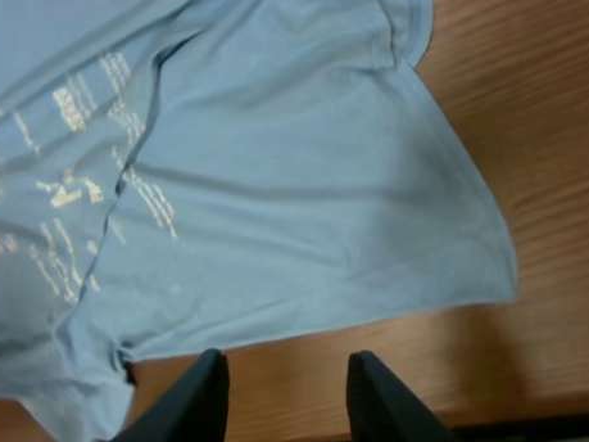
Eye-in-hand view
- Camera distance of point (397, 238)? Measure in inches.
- 13.5 in.
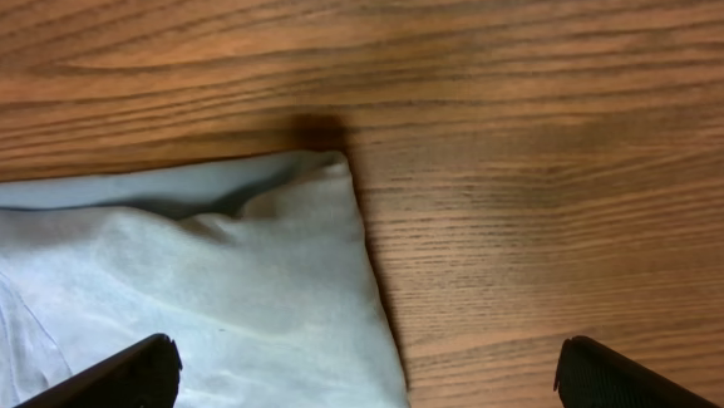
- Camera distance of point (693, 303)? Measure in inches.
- 7.6 in.
